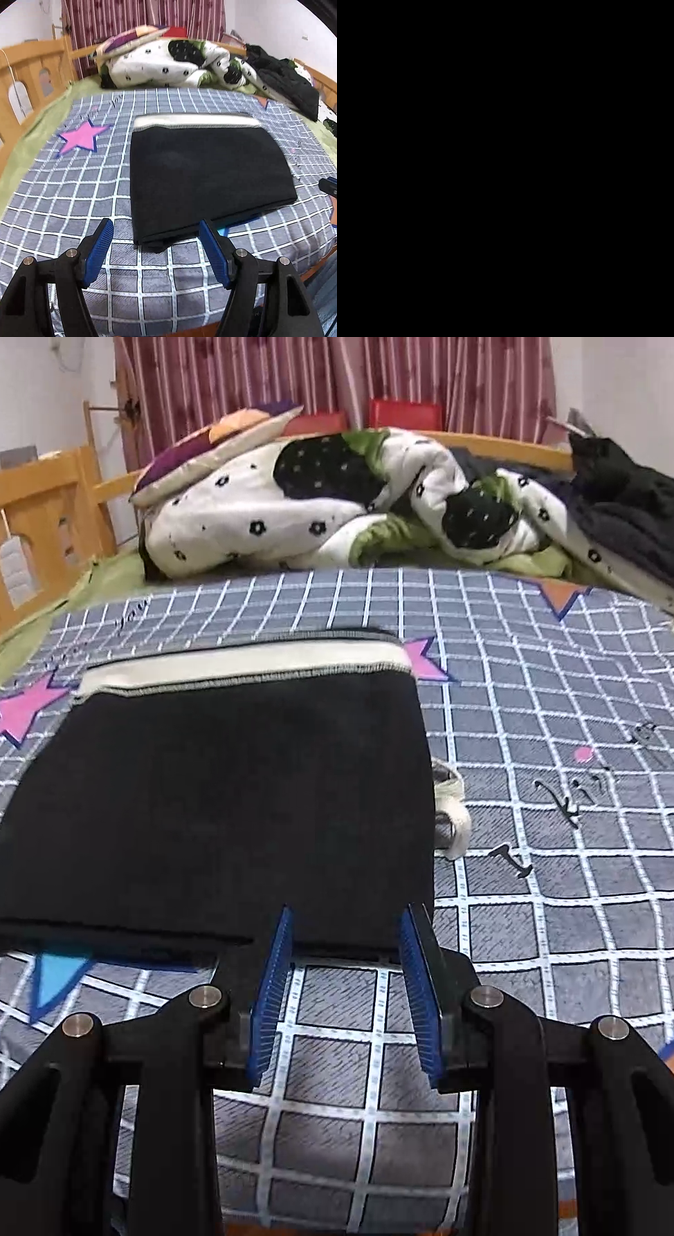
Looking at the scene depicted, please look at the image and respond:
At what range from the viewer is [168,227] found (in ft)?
0.609

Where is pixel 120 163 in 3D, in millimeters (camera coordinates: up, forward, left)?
(11, 317, 99)

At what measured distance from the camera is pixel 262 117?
51.8 centimetres

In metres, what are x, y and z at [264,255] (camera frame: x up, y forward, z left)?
(-0.125, 0.181, -0.148)

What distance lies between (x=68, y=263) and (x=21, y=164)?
0.447 meters

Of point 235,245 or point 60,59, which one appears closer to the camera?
point 235,245

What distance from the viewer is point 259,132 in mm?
329

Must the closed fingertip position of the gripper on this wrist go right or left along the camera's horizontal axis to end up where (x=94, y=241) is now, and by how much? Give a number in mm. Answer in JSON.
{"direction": "left", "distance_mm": 32}

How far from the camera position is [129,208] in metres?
0.239

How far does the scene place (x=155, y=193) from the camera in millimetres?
226

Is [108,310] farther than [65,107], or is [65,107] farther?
[65,107]

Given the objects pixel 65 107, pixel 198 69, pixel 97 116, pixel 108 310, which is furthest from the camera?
pixel 198 69

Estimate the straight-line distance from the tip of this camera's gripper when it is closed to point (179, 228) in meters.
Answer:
0.070

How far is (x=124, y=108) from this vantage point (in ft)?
1.656

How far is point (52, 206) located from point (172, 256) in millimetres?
226

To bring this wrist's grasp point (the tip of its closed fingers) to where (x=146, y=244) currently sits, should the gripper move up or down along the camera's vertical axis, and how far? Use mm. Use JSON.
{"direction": "down", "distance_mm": 50}

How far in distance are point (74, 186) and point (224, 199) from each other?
0.878ft

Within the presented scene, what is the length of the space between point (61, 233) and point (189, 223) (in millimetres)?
197

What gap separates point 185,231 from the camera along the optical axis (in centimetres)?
18.8

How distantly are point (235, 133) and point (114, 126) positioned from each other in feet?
1.041

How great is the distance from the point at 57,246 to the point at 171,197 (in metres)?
0.191

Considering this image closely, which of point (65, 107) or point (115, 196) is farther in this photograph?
point (65, 107)

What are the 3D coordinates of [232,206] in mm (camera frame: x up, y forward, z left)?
(-52, 209, -92)

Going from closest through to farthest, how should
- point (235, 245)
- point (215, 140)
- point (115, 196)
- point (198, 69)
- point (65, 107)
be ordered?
point (235, 245) → point (115, 196) → point (215, 140) → point (65, 107) → point (198, 69)

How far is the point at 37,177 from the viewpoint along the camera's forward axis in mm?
275

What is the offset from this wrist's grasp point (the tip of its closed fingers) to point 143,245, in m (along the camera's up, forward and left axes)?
(-0.051, 0.052, 0.020)

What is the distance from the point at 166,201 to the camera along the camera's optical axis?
0.214 meters
